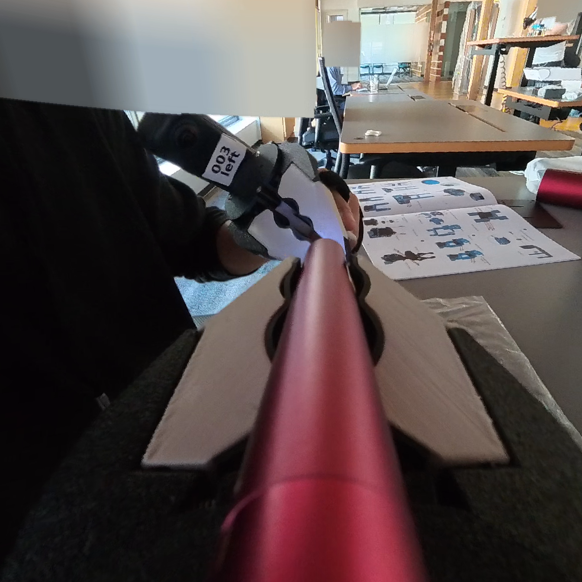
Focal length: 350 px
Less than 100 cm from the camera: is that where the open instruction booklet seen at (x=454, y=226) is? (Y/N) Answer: Y
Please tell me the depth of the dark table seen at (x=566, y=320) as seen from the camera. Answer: 34.4 cm
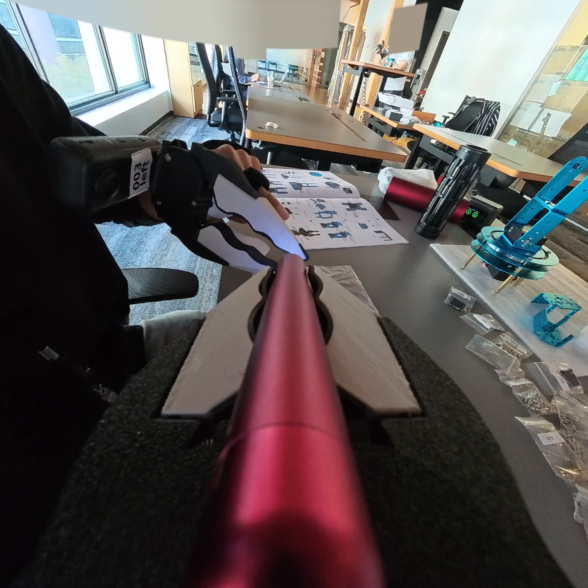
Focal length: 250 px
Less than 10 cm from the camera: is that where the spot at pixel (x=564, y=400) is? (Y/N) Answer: N
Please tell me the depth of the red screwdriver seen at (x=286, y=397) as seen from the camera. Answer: 5.1 cm
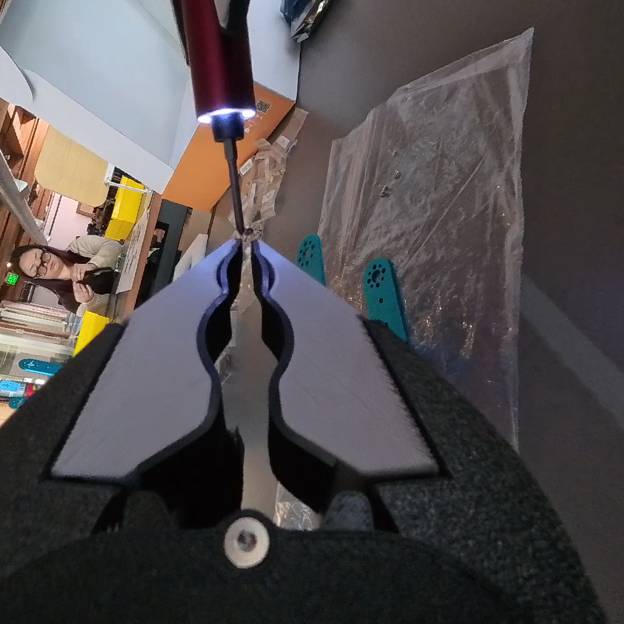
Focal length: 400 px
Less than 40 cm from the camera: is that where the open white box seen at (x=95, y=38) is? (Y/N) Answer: N
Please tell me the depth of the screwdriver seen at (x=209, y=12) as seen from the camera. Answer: 10.8 cm
